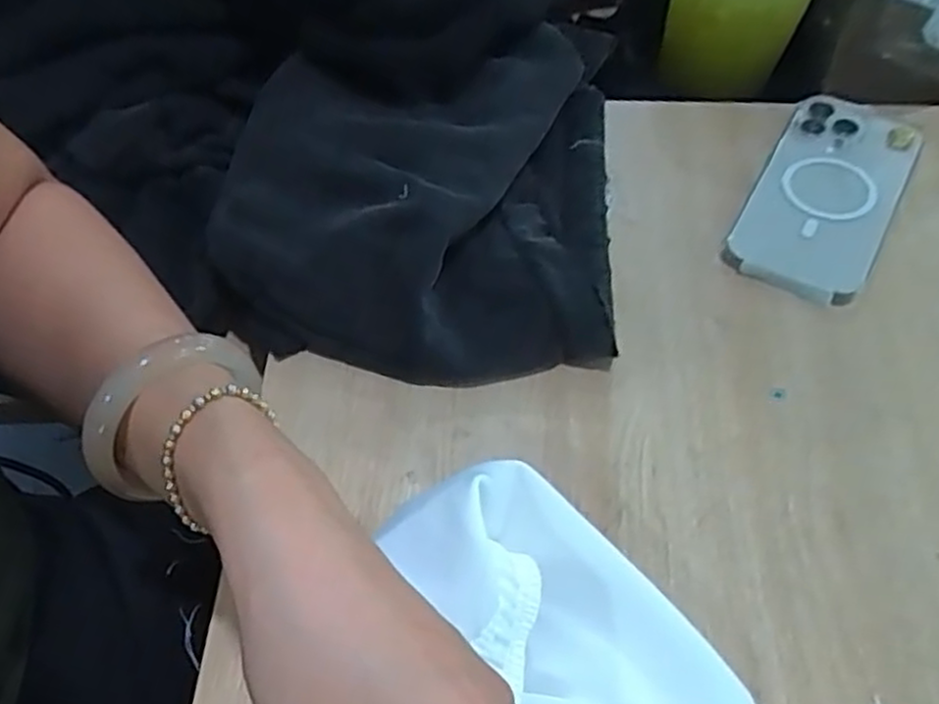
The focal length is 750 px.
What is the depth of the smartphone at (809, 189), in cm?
46.6
